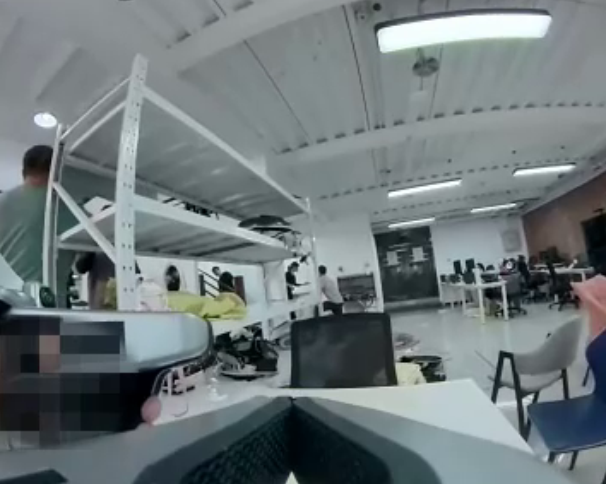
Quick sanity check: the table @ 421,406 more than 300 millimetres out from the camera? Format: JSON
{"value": true}
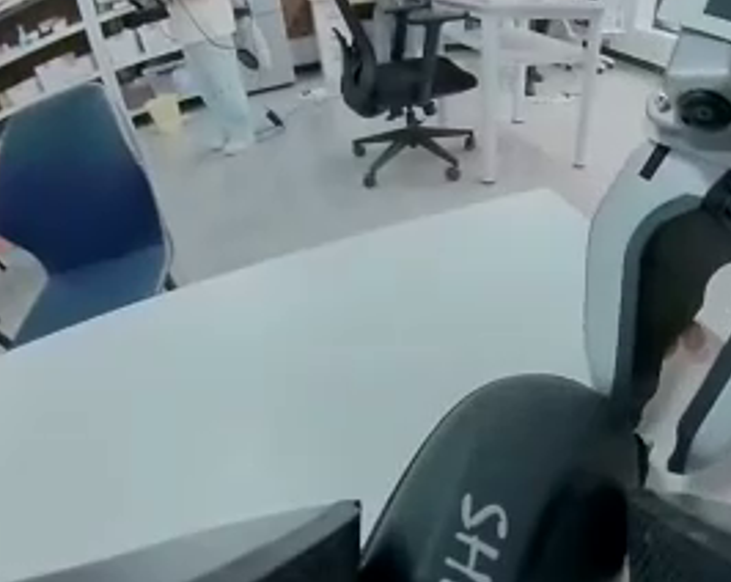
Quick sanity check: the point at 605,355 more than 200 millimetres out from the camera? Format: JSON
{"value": false}
